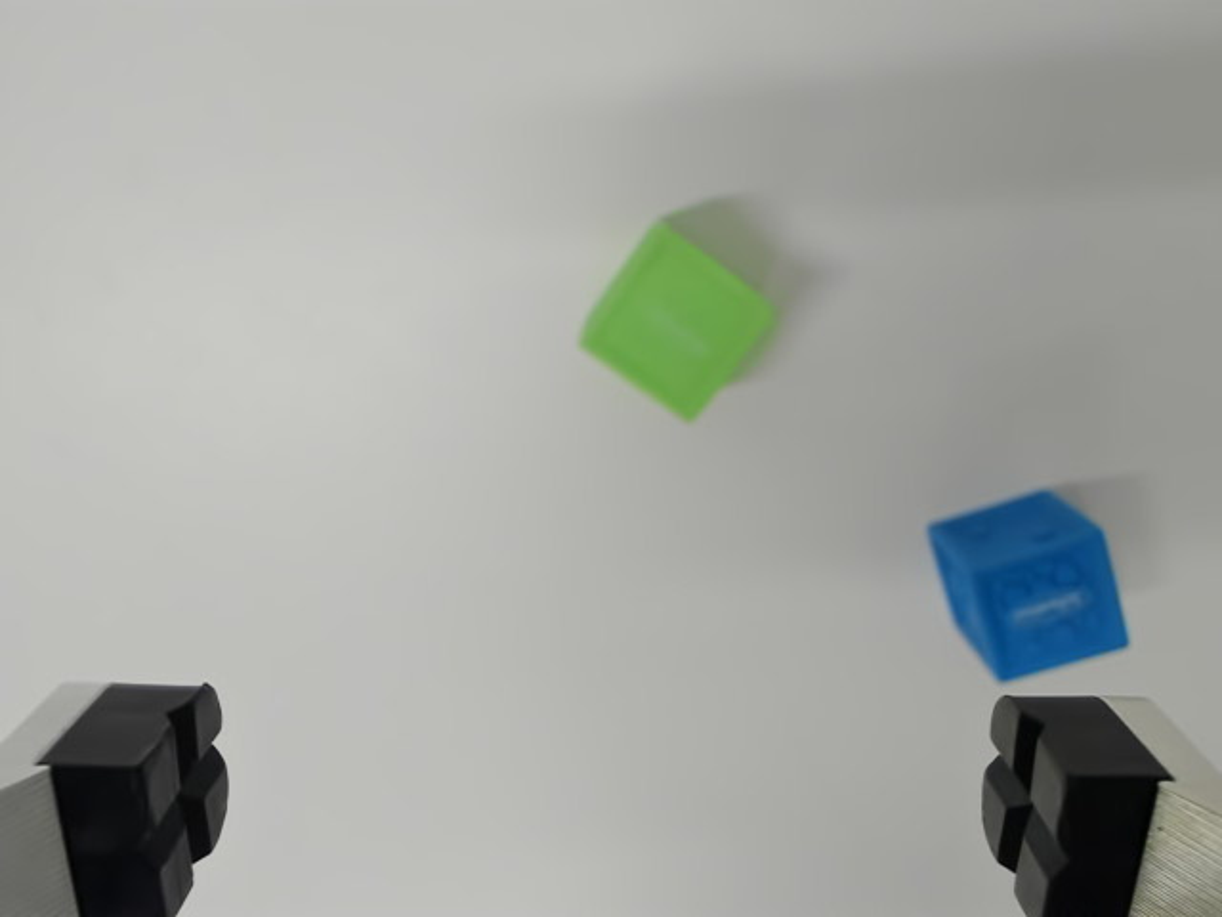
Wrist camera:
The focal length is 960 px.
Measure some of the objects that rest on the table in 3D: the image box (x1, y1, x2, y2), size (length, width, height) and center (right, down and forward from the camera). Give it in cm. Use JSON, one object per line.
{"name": "blue cube", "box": [928, 491, 1128, 680], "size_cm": [5.9, 5.8, 4.9], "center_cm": [17.1, 5.1, 40.6]}

